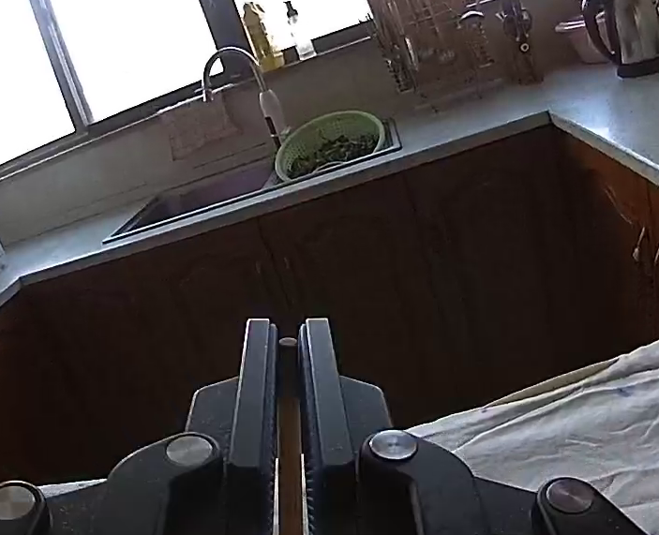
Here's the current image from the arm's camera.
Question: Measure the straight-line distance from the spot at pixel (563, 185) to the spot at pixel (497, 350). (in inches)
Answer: 17.6

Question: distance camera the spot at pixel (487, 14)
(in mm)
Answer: 1468

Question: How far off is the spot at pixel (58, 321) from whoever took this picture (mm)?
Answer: 1482

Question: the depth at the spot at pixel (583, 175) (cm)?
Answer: 109.8

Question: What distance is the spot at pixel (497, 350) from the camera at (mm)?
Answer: 1420

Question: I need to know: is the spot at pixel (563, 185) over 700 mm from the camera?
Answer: Yep.

